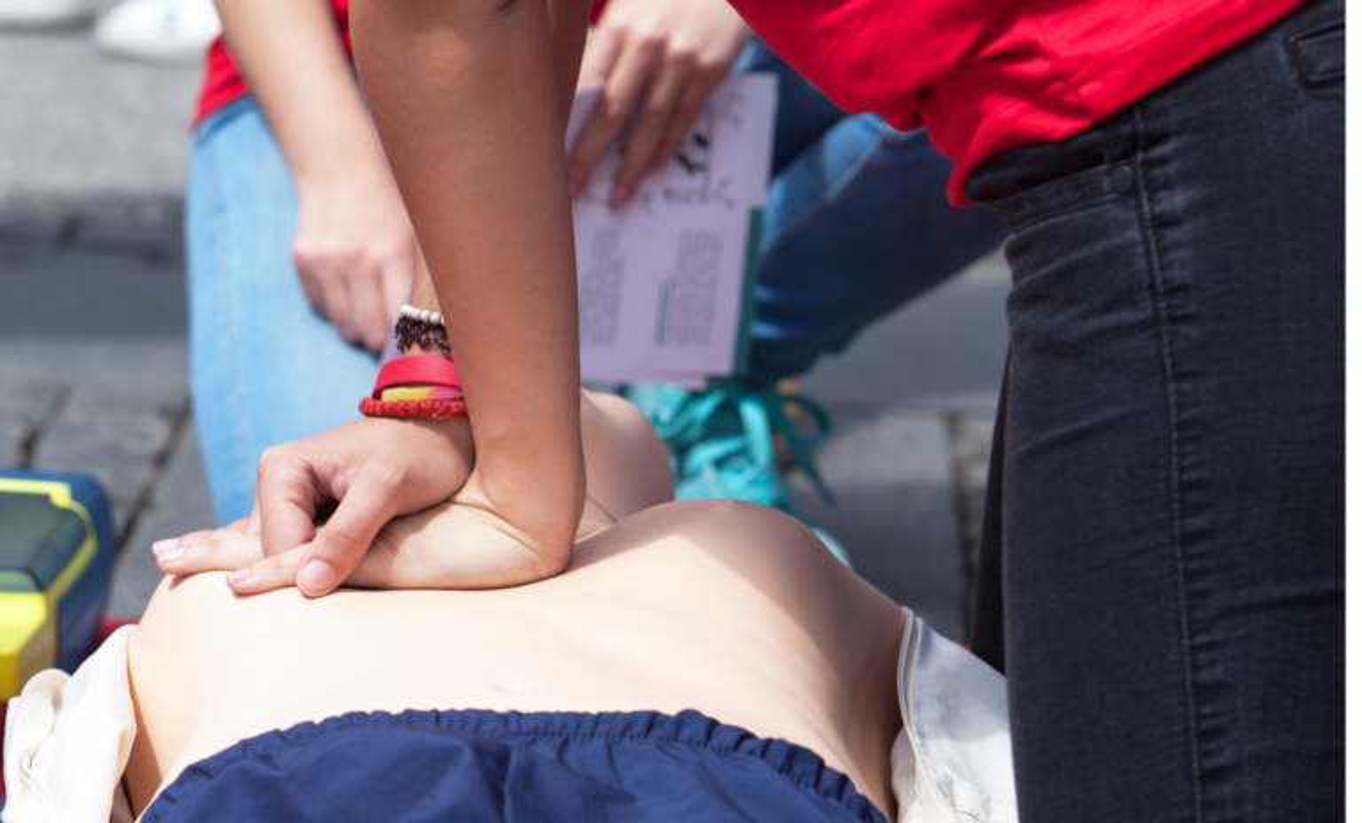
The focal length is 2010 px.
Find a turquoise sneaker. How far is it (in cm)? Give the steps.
Pixel: (735, 442)
Edges: (625, 387), (830, 493)
Size in pixels = sqrt((830 - 625)^2 + (493 - 387)^2) = 231 px
Physical size ≈ 17.7 cm
Depth = focal length * physical size / size in pixels = 2010 * 17.7 / 231 = 154.0 cm
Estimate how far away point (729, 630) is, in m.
0.939
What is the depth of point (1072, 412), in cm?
91.2
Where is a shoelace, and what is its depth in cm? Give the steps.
Pixel: (754, 419)
Edges: (655, 415), (825, 437)
Size in pixels = sqrt((825 - 655)^2 + (437 - 415)^2) = 171 px
Physical size ≈ 13.2 cm
Depth = focal length * physical size / size in pixels = 2010 * 13.2 / 171 = 155.2 cm
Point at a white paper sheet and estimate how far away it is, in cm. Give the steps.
Pixel: (674, 245)
Edges: (625, 380), (738, 75)
Size in pixels = sqrt((738 - 625)^2 + (380 - 75)^2) = 325 px
Physical size ≈ 21.7 cm
Depth = focal length * physical size / size in pixels = 2010 * 21.7 / 325 = 134.2 cm
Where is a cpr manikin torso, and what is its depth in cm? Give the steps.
Pixel: (552, 637)
Edges: (132, 669), (898, 611)
Size in pixels = sqrt((898 - 132)^2 + (669 - 611)^2) = 768 px
Physical size ≈ 36.2 cm
Depth = focal length * physical size / size in pixels = 2010 * 36.2 / 768 = 94.7 cm
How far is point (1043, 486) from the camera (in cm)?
91.6
